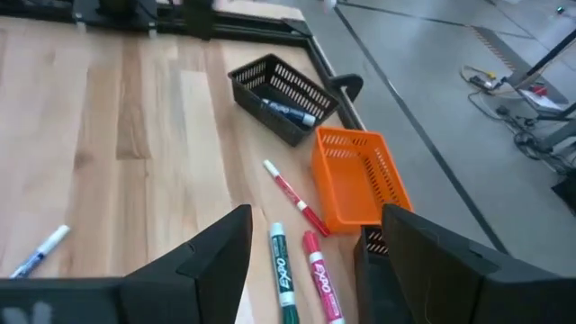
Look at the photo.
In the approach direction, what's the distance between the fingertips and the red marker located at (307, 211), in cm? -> 24.6 cm
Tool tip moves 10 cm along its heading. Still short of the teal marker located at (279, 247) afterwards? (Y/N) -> Y
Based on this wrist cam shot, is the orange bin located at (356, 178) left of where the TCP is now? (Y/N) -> N
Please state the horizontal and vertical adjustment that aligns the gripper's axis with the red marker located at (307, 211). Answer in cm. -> Right 1.3 cm / down 14.0 cm
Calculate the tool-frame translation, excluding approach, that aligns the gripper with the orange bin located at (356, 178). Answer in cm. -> Right 9.5 cm / down 12.8 cm
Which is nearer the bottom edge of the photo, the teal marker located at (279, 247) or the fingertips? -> The teal marker located at (279, 247)
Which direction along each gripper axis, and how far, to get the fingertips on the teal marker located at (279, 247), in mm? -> Left 22 mm / down 155 mm / forward 187 mm
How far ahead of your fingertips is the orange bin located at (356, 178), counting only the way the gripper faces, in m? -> 0.325 m
